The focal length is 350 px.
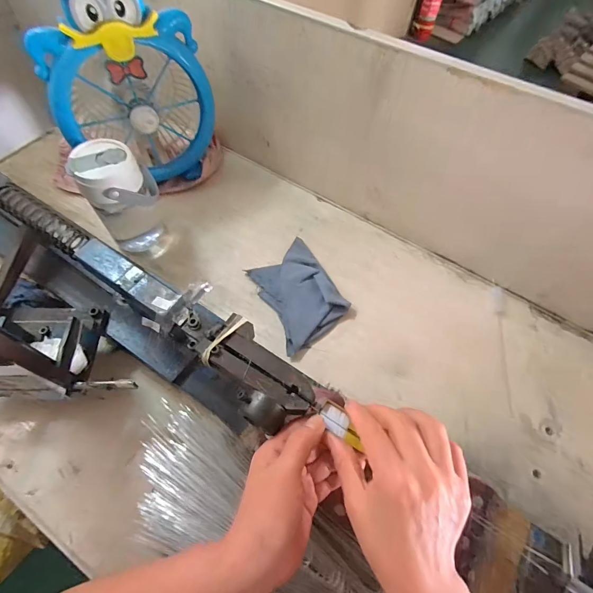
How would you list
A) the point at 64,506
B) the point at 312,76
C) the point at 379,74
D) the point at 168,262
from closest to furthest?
the point at 64,506 → the point at 379,74 → the point at 312,76 → the point at 168,262

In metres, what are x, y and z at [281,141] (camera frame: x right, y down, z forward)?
(-0.026, -0.282, 0.636)

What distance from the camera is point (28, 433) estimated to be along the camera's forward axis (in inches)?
17.40

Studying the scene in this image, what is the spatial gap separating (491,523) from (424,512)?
19.7 cm

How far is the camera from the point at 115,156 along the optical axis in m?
0.460

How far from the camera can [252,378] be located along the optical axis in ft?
1.037

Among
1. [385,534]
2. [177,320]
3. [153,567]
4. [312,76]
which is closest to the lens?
[385,534]

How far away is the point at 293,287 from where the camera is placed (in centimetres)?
53.5

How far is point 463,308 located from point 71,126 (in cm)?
63.8

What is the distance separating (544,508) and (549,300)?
30.0 cm

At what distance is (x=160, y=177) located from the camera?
623 millimetres

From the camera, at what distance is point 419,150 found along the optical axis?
49.5cm

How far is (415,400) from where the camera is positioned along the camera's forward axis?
0.475 m

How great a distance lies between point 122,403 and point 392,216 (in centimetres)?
50.3

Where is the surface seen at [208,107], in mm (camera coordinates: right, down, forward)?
(-145, -311, 577)

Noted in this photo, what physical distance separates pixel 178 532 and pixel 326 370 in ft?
0.827

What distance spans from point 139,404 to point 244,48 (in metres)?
0.531

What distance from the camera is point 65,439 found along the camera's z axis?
439 millimetres

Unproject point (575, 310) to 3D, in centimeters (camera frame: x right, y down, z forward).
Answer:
(43.2, 2.2, 54.2)

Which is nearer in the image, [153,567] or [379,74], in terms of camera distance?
[153,567]

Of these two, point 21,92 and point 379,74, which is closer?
point 379,74

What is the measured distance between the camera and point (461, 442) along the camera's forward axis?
1.484 feet

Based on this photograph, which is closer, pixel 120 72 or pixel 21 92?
pixel 120 72
